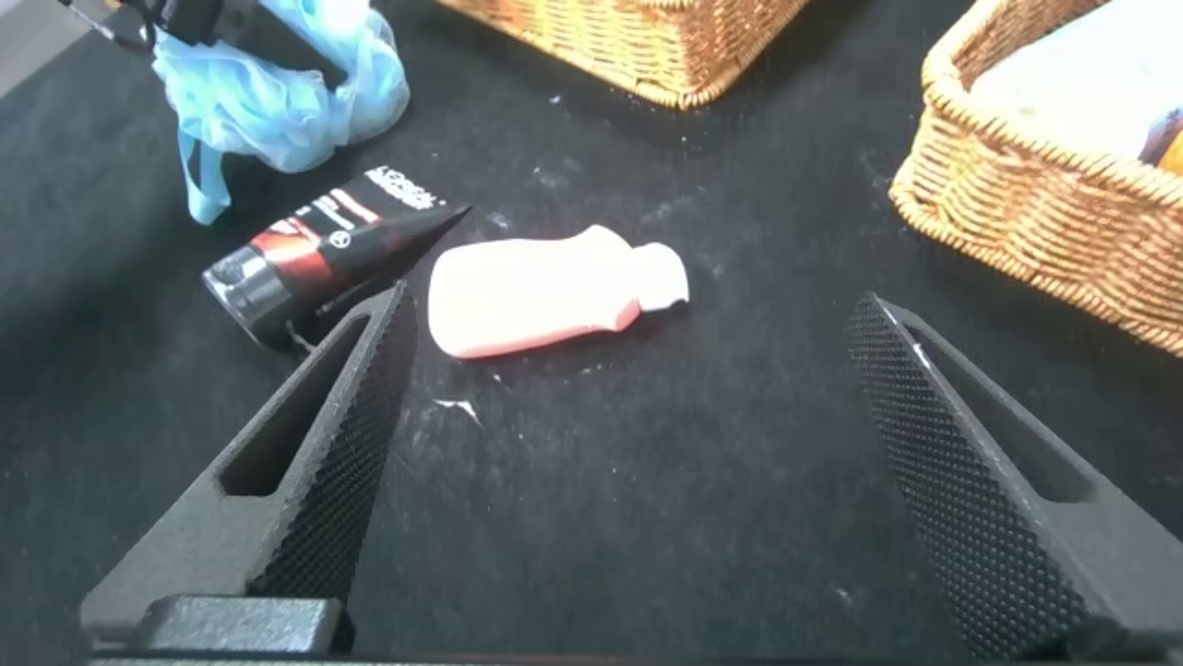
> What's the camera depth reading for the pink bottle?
10.4 inches.
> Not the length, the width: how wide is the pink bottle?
1.9 inches.
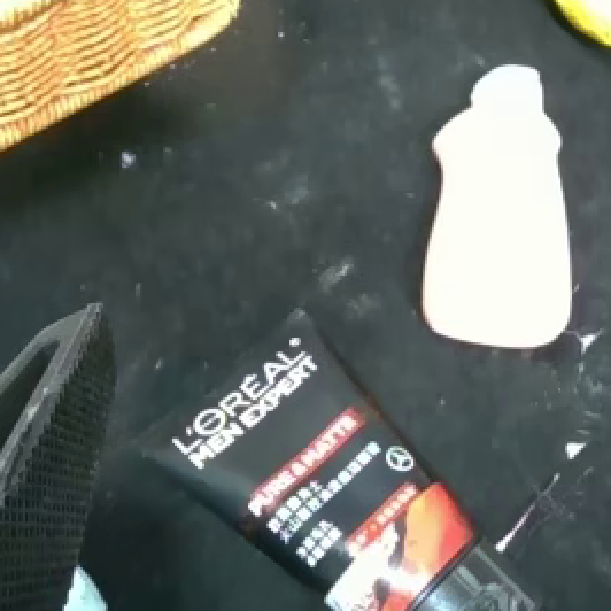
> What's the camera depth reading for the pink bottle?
10.8 inches.
